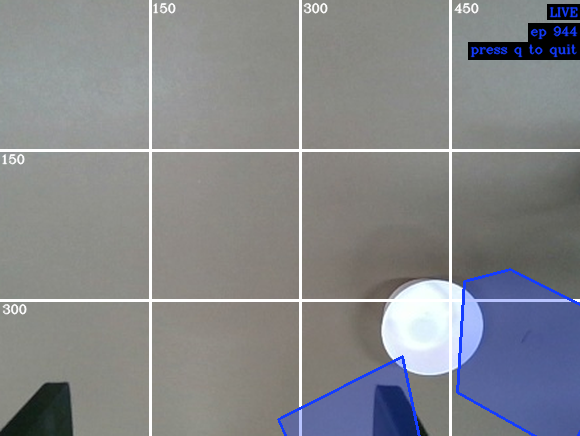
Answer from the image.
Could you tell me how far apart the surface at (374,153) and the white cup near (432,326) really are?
23.3 centimeters
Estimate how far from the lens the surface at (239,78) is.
59.9 centimeters
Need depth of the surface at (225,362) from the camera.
66.2 centimeters
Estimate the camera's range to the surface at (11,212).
61.9 centimeters
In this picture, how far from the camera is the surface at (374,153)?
62.0 centimeters
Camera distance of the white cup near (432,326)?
66.2 centimeters
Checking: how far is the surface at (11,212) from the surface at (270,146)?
33.6 centimeters
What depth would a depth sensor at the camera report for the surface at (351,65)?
60.0 centimeters
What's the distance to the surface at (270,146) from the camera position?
61.4 centimeters
